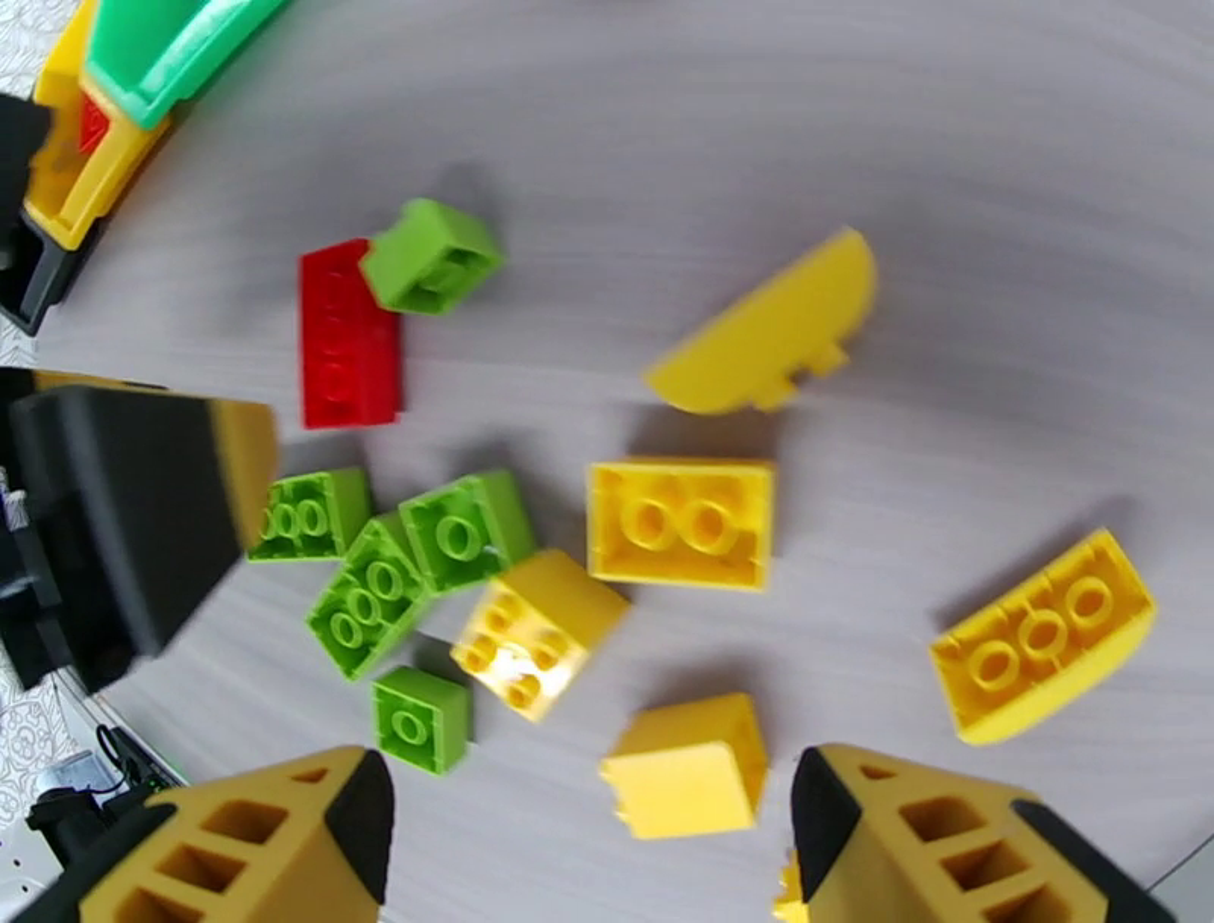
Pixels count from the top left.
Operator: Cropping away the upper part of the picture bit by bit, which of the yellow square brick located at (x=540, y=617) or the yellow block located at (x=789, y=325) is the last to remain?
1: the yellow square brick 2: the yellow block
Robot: 1
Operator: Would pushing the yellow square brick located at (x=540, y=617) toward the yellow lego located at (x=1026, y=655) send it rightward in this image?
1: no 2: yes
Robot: 2
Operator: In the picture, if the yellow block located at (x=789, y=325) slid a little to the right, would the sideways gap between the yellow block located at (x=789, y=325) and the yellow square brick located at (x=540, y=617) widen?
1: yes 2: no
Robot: 1
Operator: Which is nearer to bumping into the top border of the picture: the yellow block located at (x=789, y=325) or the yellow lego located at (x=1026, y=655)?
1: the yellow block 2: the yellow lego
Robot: 1
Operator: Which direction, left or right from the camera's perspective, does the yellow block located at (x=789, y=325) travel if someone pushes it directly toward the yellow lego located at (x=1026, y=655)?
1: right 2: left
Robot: 1
